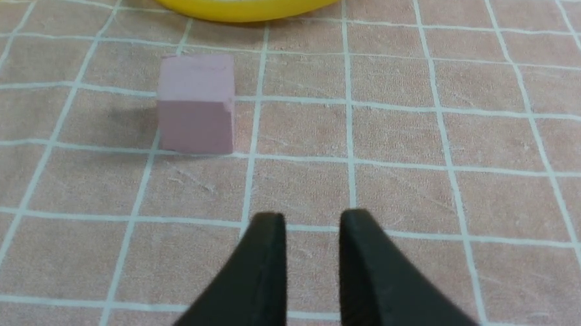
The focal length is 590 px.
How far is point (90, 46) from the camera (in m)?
0.340
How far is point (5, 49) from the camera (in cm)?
33.4
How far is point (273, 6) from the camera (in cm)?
34.0
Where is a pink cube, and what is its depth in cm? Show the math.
Position in the image: (194, 102)
Edge pixels: (196, 55), (196, 153)
Span in pixels = 153 − 55 = 98 px
Physical span ≈ 4.7 cm
Distance from the camera = focal length × physical span / span in pixels = 590 × 4.7 / 98 = 28.3 cm
